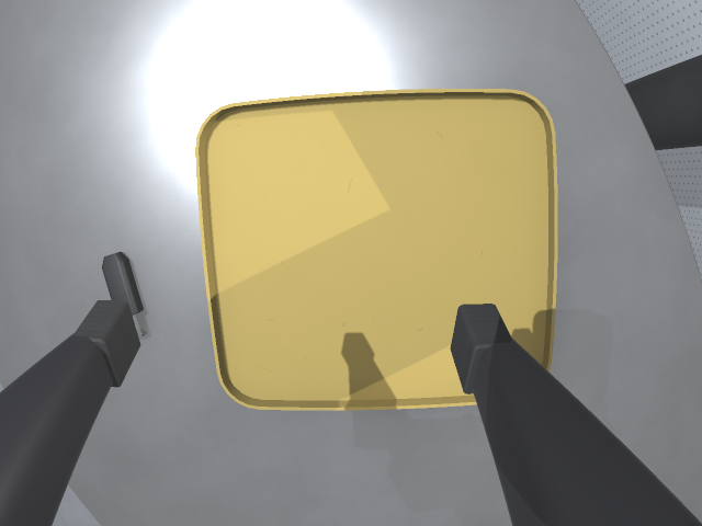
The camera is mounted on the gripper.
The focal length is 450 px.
Euclidean distance to the plug from fingertips ... 8 inches
the spot at pixel (149, 112) ahead of fingertips along the tool axis ... 7 inches
the tray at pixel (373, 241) left or right of hand ... right
required lateral move for the spot at pixel (165, 279) ... left
the tray distance along gripper axis ... 6 inches
